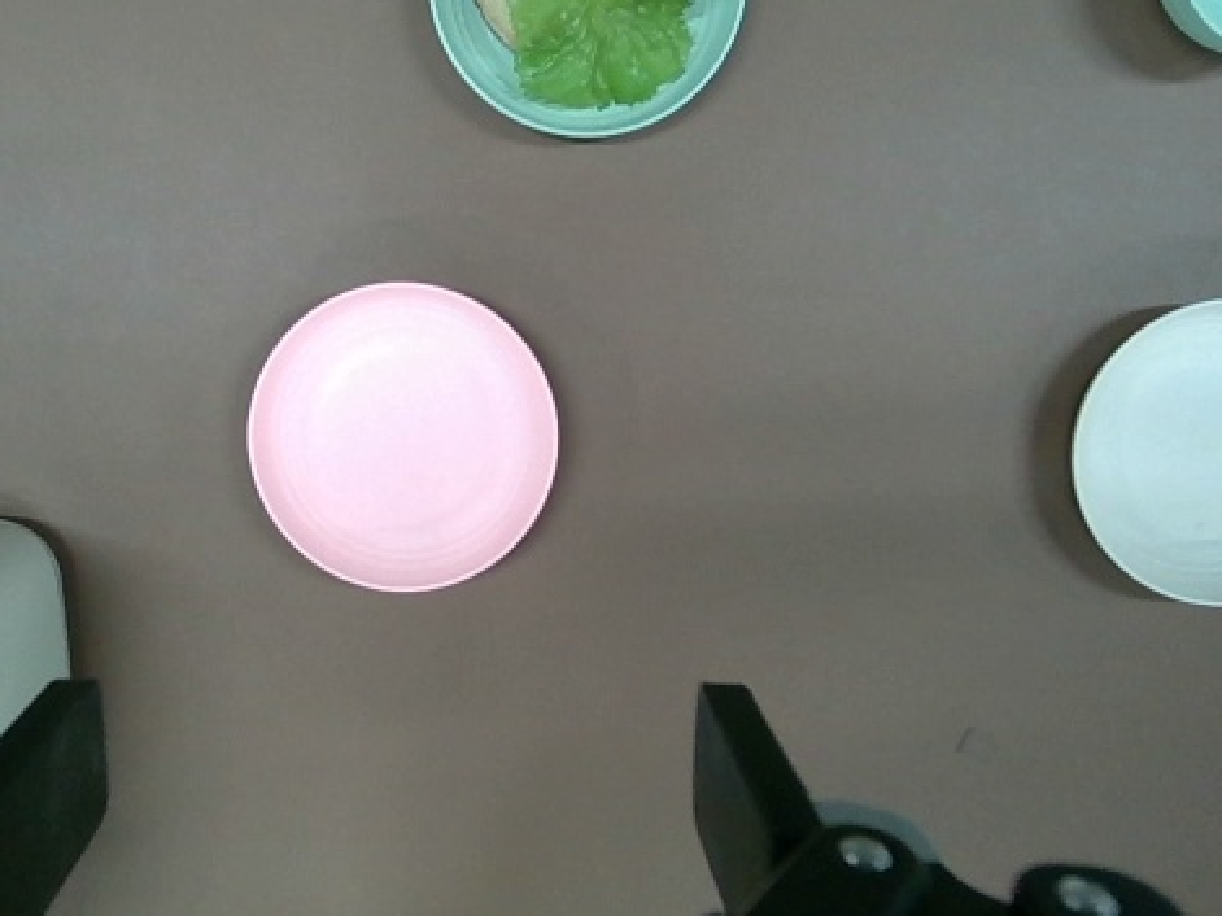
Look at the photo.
**Question:** So how far away from us is the pink plate seen at x=406, y=419 in this picture?
[A] 40.4 cm
[B] 65.8 cm
**Answer:** B

**Question:** What does the pink plate seen at x=406, y=419 measure across?
[A] 11.0 cm
[B] 19.7 cm
**Answer:** B

